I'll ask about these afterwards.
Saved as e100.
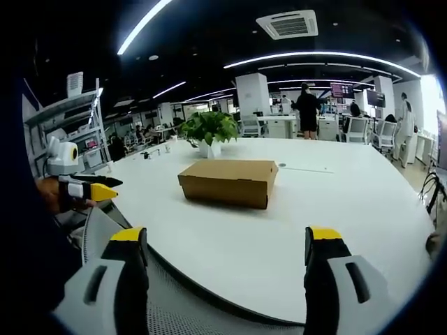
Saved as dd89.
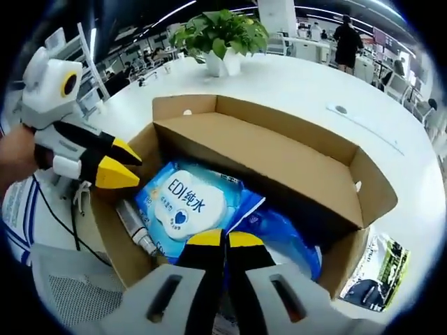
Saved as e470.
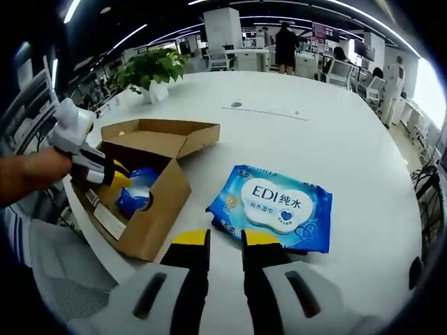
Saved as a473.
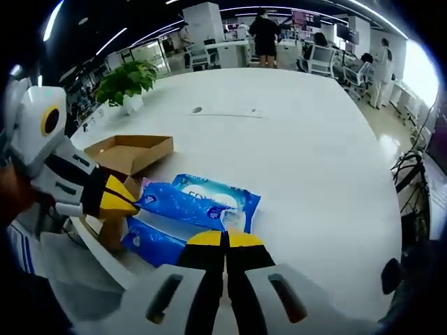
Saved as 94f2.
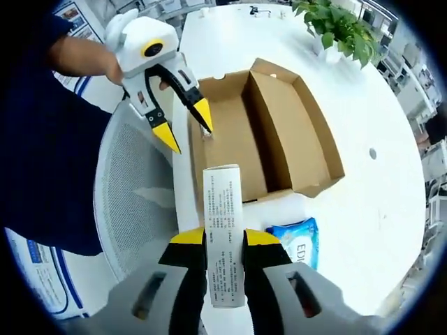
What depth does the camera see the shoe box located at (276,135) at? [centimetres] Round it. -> 25 cm or so.
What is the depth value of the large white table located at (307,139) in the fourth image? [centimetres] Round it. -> Approximately 35 cm.
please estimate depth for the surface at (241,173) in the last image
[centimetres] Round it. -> I'd say 32 cm.
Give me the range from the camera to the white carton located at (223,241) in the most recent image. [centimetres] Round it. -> I'd say 9 cm.
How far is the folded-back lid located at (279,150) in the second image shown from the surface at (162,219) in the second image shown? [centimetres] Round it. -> roughly 16 cm
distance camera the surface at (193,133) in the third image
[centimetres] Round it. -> Close to 22 cm.
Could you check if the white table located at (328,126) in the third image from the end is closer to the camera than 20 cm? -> no
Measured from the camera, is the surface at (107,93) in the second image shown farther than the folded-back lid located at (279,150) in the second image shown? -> yes
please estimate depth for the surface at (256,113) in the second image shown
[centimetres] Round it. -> Maybe 25 cm.
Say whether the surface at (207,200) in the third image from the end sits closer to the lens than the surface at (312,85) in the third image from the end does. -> yes
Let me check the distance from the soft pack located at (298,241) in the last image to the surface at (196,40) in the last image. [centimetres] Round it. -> Estimated: 90 cm.
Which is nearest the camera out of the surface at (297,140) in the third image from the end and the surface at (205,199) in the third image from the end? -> The surface at (205,199) in the third image from the end is closer to the camera.
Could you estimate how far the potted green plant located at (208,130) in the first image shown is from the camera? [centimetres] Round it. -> Roughly 83 cm from the viewpoint.
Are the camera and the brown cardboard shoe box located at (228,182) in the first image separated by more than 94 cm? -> no
